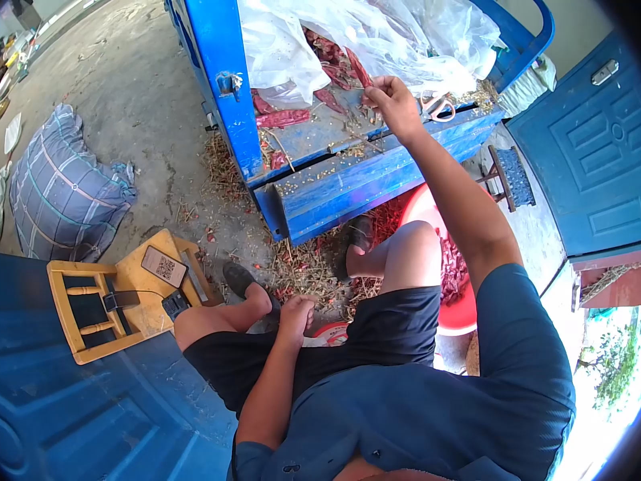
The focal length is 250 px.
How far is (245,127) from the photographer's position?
0.270 metres

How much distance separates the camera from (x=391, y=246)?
0.603m

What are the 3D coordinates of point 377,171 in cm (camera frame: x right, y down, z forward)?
(13.4, -15.9, 54.8)

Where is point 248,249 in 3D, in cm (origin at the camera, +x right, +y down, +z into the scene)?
(-29.0, 3.6, 96.8)

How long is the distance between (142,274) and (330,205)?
599 mm

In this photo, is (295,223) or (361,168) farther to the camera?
(295,223)

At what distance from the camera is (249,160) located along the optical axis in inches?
13.95

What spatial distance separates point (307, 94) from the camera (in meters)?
0.348

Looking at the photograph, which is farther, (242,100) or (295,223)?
(295,223)

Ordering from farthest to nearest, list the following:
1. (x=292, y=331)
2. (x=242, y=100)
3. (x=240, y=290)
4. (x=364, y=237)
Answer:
(x=364, y=237), (x=240, y=290), (x=292, y=331), (x=242, y=100)

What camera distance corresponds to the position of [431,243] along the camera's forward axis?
513 mm

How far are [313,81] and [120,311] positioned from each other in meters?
0.807

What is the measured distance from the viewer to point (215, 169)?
99.4 centimetres

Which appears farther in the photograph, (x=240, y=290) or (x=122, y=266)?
(x=240, y=290)

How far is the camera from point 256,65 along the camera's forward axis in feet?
1.025

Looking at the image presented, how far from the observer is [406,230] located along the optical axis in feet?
1.898

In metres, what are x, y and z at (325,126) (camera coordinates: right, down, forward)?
(0.013, -0.229, 0.460)

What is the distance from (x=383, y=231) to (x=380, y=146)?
61.0cm

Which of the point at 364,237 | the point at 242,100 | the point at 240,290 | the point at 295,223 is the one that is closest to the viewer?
the point at 242,100

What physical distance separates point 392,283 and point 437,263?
0.376 feet

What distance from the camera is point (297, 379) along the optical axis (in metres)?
0.477

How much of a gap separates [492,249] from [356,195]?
1.268ft

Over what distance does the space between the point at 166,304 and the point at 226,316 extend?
204mm
